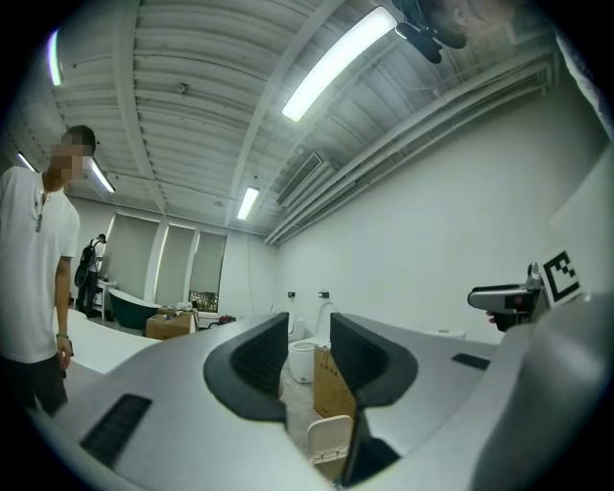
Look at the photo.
Compute the depth of the spot at pixel (438, 252) in camera coordinates. Give it in m. No need to be exact. I'd say 1.1 m.
Compare the depth of the spot at pixel (295, 153) and the spot at pixel (334, 265). Which is farther? It's the spot at pixel (334, 265).
How far from the camera would you say the spot at pixel (204, 249) is? Give it in m. No need to be exact. The camera is 3.3 m from the spot at pixel (204, 249).
Where along the depth axis is the spot at pixel (356, 245), counting from the camera? Give it in m. No need to be exact. Roughly 1.9 m from the viewpoint.
What is the direct line distance between the spot at pixel (356, 245) and the spot at pixel (295, 153)? Give it in m. No need to be exact. Around 1.5 m.
If I'm looking through this camera, how far away is the spot at pixel (236, 177)? Give it in m. No need to be exact. The spot at pixel (236, 177) sits about 1.9 m away.
what is distance of the spot at pixel (201, 145) to the camera
Give it in m. No need to be exact. Looks like 1.5 m.
